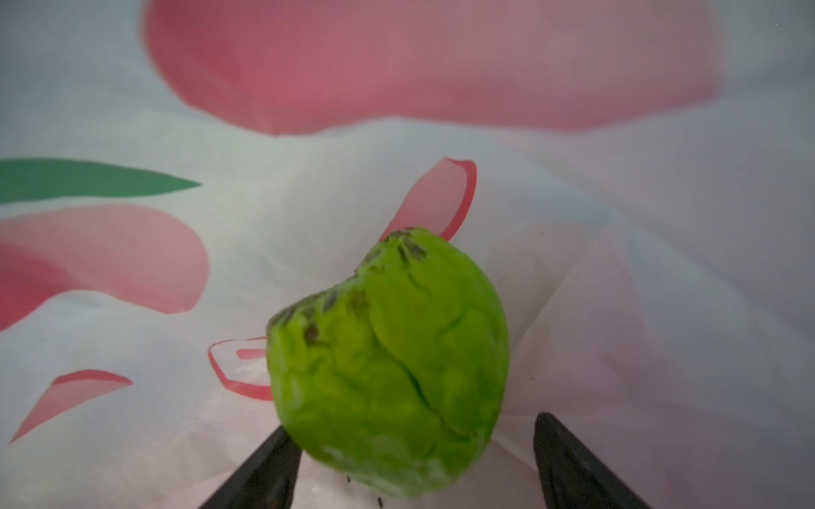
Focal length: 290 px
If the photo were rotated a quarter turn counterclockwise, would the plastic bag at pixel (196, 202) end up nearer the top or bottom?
bottom
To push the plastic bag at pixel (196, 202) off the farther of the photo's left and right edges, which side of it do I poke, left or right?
left
